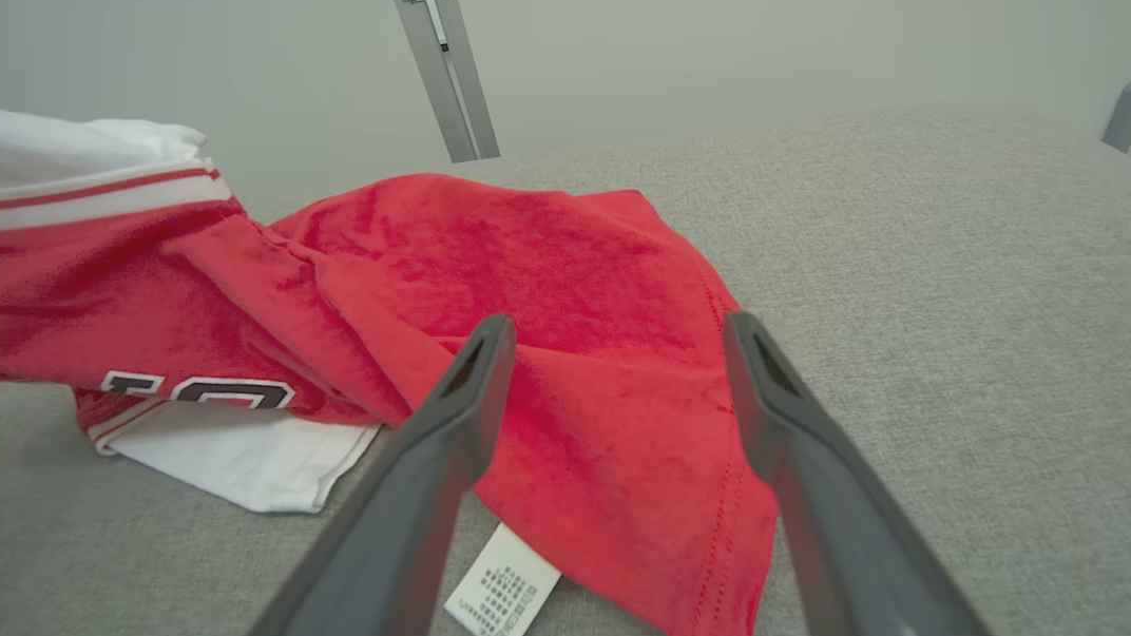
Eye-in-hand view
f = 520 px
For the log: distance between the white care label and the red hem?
8.0cm.
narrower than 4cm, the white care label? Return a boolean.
True
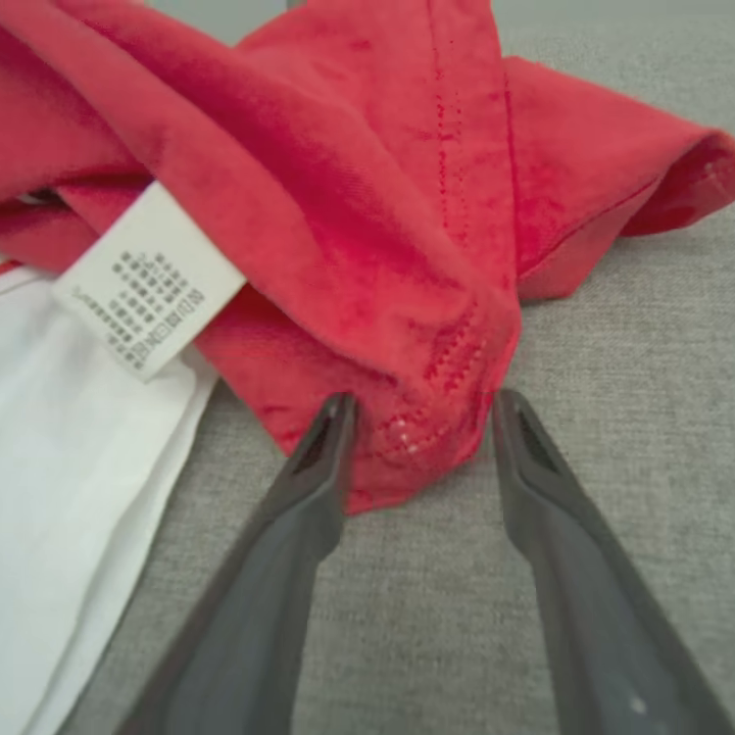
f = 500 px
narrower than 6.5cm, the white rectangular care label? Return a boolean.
True
